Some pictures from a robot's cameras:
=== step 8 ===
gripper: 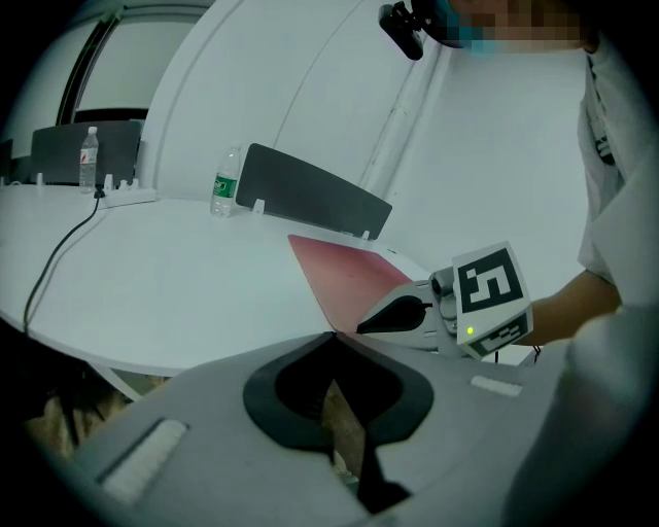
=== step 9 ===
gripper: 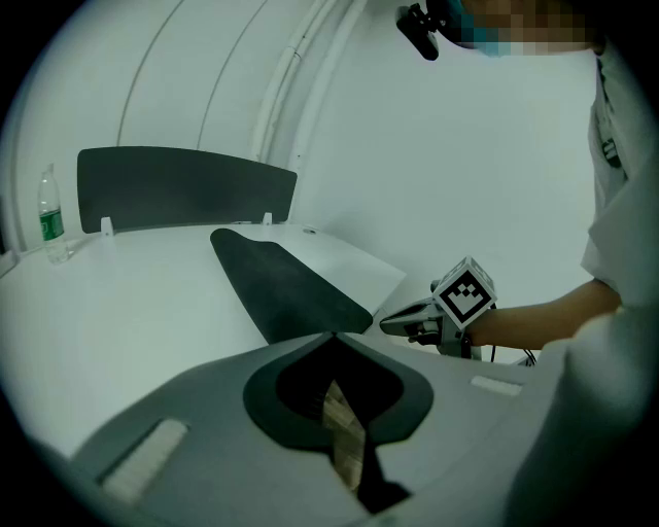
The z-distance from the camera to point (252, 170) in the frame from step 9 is 49.4 cm.
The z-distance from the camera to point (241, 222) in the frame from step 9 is 57.6 cm.
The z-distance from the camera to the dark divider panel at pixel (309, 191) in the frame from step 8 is 62.7 cm.
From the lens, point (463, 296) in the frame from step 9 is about 15.8 cm away.
